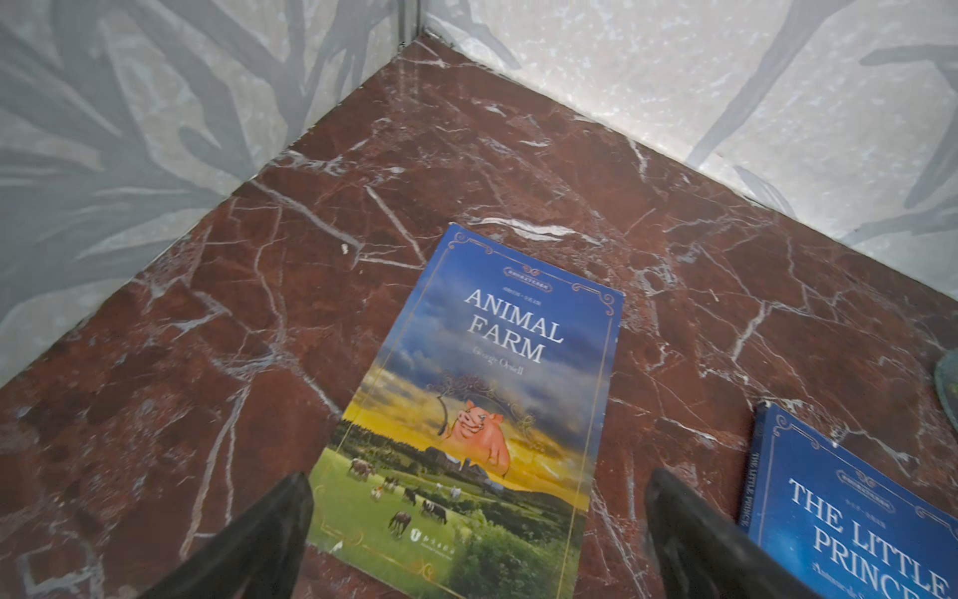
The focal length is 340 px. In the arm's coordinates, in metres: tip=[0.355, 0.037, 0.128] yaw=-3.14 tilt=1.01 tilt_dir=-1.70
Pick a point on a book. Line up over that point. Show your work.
Book: at (450, 479)
Where the gripper would land: (438, 496)
Gap right in the image ≈ 0.006 m
Gap up in the image ≈ 0.008 m
Image right, in the arm's axes = (cos(yaw), sin(yaw)) = (cos(-3.14), sin(-3.14)) = (-1.000, -0.002)
Image up, in the arm's axes = (-sin(yaw), cos(yaw)) = (0.002, -1.000)
Move = gap right × image right + gap up × image up = 0.006 × (-1.000, -0.002) + 0.008 × (0.002, -1.000) = (-0.006, -0.008) m
New position = tip + move = (0.355, 0.037) + (-0.006, -0.008) = (0.349, 0.029) m
Distance to move = √((-0.006)² + (-0.008)²) = 0.010 m
Already lined up (within 0.02 m)? 0.010 < 0.02, so yes
